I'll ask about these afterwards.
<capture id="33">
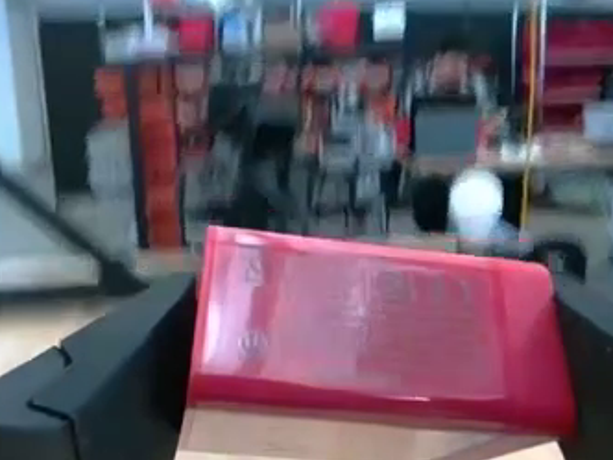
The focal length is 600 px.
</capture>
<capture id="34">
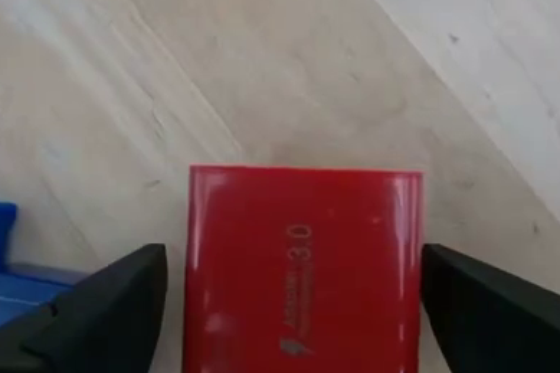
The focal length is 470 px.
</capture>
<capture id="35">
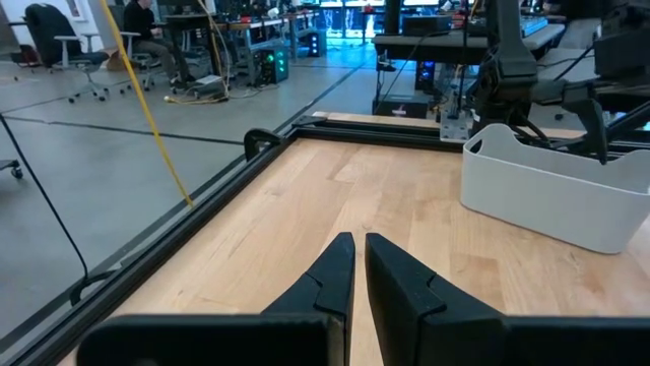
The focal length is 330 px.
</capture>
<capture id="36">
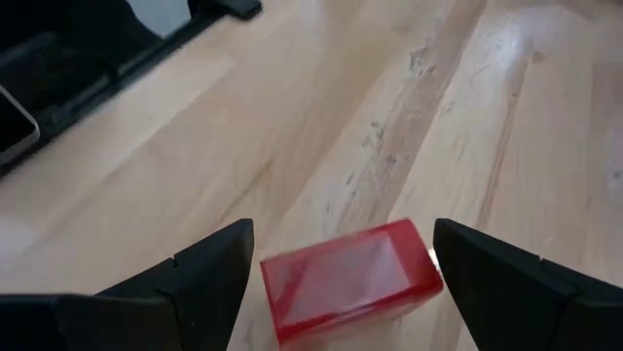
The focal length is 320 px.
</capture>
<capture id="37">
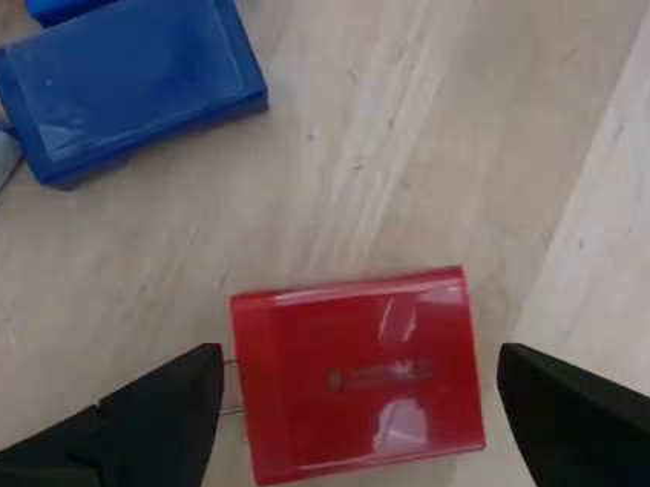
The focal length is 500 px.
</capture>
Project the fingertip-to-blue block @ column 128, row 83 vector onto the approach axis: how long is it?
around 1.1 inches
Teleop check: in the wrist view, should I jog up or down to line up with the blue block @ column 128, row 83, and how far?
up by 2.3 inches
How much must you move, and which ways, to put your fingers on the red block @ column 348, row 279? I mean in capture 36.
right by 0.0 inches, down by 0.3 inches, back by 0.6 inches
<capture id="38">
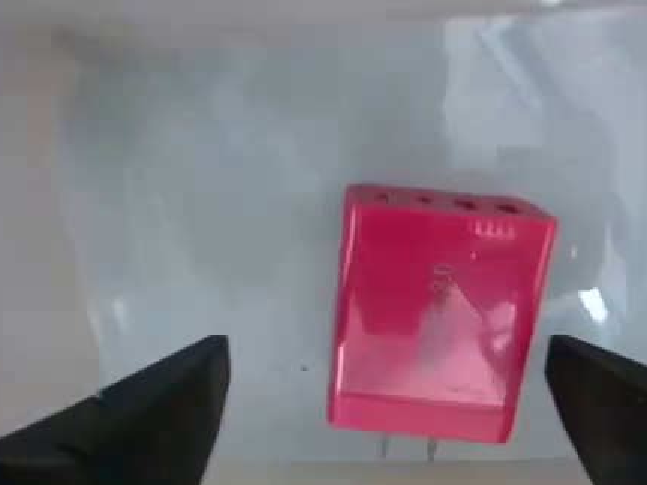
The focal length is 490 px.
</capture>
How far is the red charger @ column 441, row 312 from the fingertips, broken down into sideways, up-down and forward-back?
right by 0.4 inches, up by 0.5 inches, back by 0.1 inches
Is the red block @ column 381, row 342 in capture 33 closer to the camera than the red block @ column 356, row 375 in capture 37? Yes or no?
yes
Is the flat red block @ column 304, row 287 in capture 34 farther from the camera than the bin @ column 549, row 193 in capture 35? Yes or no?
no
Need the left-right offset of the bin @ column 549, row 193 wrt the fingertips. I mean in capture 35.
right by 9.3 inches
